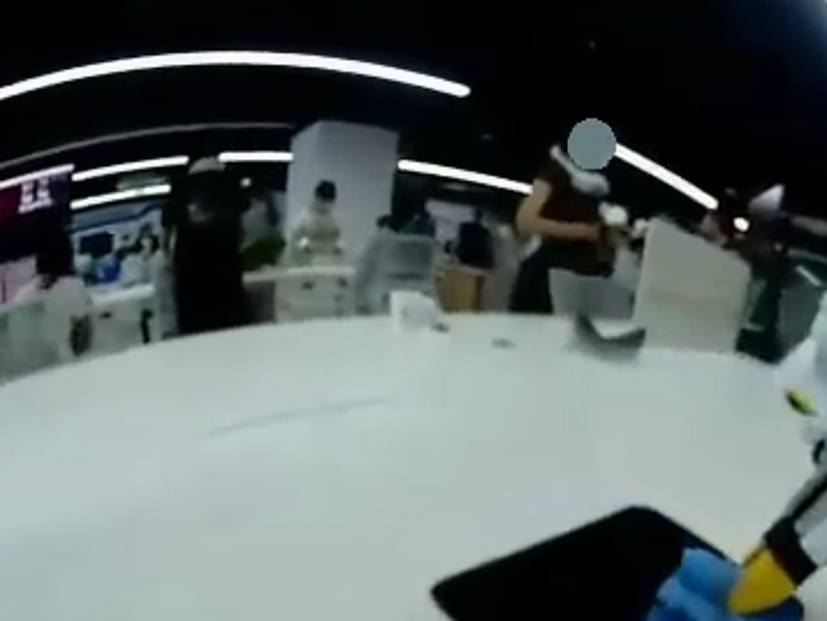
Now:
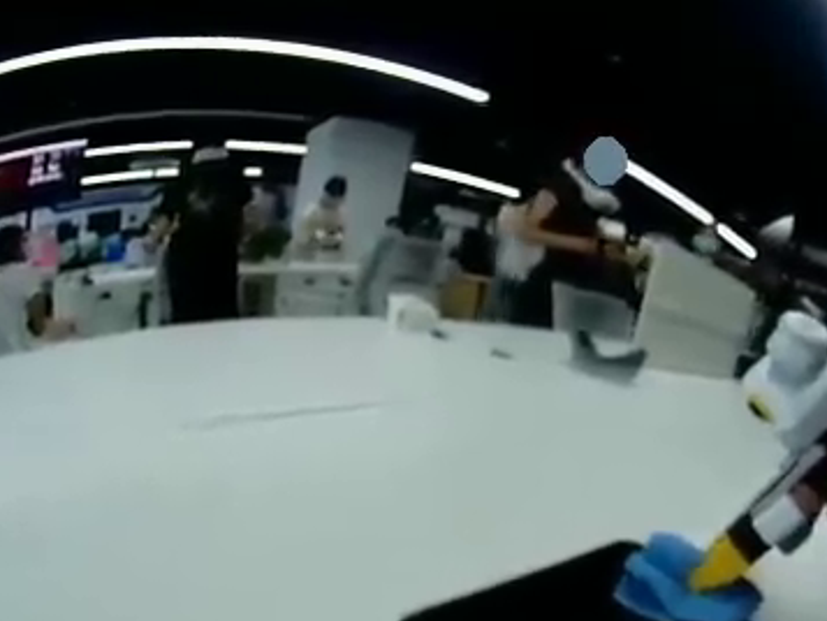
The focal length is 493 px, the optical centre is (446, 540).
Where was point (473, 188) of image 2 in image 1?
[463, 182]
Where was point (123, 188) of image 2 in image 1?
[114, 209]
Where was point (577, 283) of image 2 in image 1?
[575, 269]
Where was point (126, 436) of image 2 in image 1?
[149, 443]
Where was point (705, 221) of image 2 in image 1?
[697, 198]
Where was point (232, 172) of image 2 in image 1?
[231, 182]
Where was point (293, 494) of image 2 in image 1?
[319, 484]
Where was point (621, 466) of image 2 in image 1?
[630, 440]
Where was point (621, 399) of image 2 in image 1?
[625, 379]
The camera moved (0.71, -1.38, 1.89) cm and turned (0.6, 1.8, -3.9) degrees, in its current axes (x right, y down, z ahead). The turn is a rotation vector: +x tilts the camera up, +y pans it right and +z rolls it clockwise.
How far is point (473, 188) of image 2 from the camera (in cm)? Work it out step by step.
Match in image 1: (463, 182)
Lens distortion: too large to triangulate
Depth by eye ≈ 426.8 cm
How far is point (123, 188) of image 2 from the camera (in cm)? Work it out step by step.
Match in image 1: (114, 209)
Lens distortion: too large to triangulate
Depth by eye ≈ 316.2 cm
